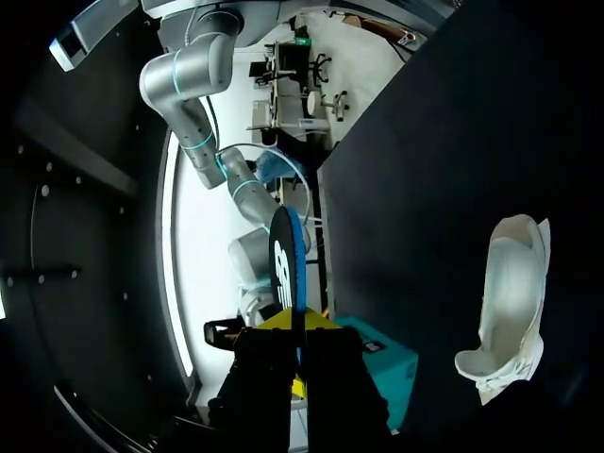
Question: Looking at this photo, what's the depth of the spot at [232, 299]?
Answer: approx. 2.9 m

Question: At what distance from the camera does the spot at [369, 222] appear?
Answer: approx. 0.6 m

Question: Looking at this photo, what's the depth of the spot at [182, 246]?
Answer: approx. 2.9 m

